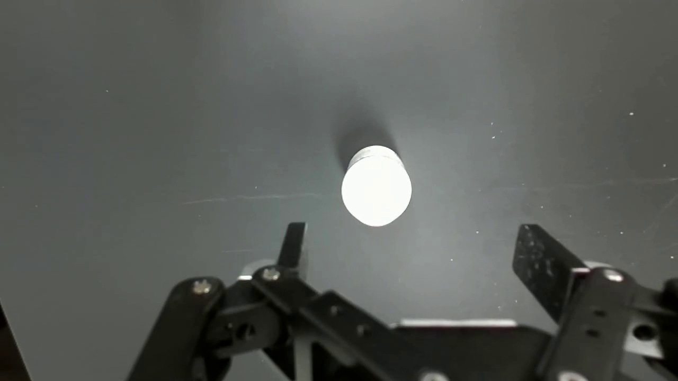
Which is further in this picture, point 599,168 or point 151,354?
point 599,168

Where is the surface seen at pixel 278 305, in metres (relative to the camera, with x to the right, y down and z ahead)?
(-0.016, 0.030, 0.102)

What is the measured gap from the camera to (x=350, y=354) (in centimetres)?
7.9

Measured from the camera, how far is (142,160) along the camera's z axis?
0.411 meters

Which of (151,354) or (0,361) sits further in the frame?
(0,361)

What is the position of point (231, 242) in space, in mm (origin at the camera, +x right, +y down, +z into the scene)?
(-121, 55, 427)

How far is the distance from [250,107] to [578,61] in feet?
1.015

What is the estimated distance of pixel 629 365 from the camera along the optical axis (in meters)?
0.421

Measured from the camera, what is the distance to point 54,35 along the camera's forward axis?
0.384 metres

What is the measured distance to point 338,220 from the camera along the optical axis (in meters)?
0.411

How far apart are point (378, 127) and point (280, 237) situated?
15.8 cm

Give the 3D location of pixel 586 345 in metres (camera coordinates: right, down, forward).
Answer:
(0.050, 0.031, 0.080)

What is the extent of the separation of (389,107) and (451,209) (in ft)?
0.399

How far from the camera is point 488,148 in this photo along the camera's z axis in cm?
37.9

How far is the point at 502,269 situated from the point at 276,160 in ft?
0.860

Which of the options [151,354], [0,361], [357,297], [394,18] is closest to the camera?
[151,354]

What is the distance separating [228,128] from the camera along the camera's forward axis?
0.395 meters

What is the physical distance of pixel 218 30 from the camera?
0.371 meters

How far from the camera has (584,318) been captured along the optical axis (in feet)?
0.293

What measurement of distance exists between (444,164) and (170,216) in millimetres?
296

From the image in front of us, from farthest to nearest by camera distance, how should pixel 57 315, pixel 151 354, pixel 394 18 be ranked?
1. pixel 57 315
2. pixel 394 18
3. pixel 151 354

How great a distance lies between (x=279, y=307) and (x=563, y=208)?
1.215 ft

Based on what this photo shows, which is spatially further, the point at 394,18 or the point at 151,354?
the point at 394,18
